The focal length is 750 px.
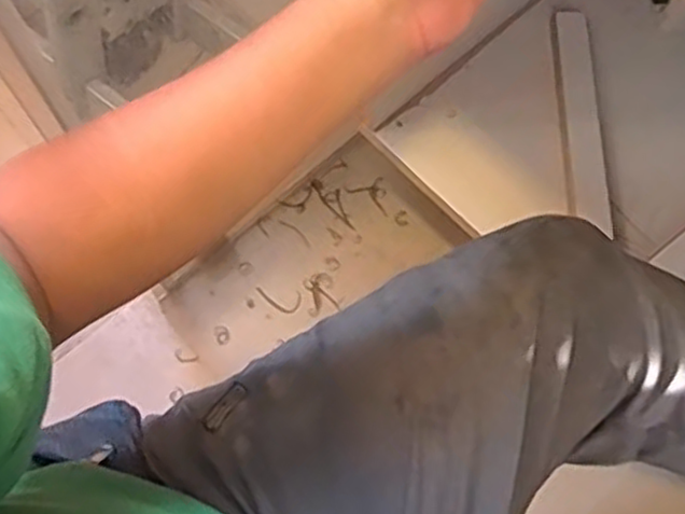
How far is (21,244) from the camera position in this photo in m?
0.362

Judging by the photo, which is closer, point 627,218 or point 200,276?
point 627,218

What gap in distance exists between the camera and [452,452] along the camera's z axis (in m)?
0.496

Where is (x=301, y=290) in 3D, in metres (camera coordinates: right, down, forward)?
(-0.052, 0.037, 0.908)

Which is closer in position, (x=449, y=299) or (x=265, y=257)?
(x=449, y=299)

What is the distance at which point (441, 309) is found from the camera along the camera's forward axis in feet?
1.713

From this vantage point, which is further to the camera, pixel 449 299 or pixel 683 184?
pixel 683 184

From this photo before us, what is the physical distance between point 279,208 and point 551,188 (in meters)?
0.324

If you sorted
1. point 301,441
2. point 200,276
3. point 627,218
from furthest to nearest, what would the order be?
point 200,276, point 627,218, point 301,441

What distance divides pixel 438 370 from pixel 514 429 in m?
0.059

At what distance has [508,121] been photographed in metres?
0.829

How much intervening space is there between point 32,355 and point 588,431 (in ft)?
1.345

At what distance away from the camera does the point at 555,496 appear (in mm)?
835

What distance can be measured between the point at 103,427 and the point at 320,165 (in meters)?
0.482

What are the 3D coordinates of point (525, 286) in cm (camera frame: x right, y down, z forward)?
(11.9, 1.7, 51.6)

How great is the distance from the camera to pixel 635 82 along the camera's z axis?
33.47 inches

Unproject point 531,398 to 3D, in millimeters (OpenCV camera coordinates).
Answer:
(119, 88, 510)

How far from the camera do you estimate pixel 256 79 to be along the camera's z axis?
35.8 centimetres

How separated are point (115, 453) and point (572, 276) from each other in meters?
0.330

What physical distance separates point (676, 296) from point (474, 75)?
367 millimetres

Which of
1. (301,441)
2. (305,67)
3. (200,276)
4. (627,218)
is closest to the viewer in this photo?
(305,67)

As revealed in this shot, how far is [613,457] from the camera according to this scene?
58.0cm

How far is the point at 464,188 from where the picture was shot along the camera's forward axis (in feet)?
2.616
